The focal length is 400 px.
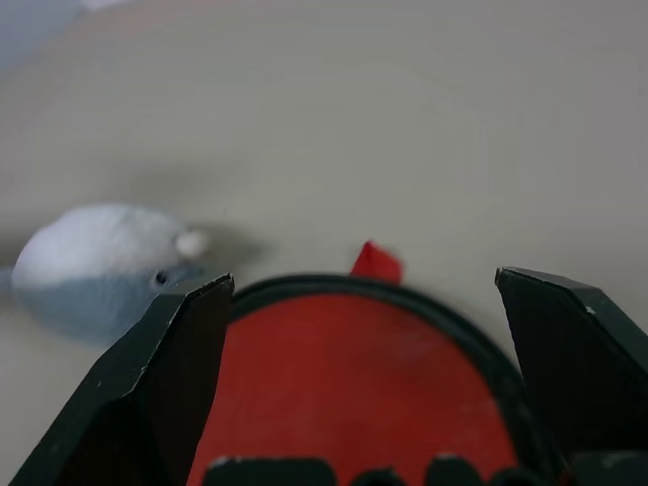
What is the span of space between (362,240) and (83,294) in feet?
0.44

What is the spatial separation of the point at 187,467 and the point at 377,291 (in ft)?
0.41

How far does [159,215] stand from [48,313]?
0.217 feet

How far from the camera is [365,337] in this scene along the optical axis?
0.17 m

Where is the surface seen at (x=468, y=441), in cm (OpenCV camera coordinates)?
(5.4, 7.1, 14.2)

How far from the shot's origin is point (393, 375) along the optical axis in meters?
0.16

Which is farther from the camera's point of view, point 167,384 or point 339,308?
point 339,308

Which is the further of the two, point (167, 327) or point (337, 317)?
point (337, 317)

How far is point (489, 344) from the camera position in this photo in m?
0.16

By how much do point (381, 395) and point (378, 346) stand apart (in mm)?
20

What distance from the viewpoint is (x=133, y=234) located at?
183 millimetres

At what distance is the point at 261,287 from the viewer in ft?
0.66

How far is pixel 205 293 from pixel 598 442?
77 millimetres

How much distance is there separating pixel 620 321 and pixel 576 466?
30mm

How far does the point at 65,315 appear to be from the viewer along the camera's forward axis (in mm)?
179

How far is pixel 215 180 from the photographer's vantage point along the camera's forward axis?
0.28 metres

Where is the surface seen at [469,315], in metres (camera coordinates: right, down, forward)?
(0.065, 0.031, 0.171)

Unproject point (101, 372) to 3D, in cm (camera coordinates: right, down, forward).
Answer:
(-3.3, 2.0, 6.1)

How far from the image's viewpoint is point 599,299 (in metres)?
0.07

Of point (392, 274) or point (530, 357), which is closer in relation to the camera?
point (530, 357)

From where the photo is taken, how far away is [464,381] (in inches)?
6.06
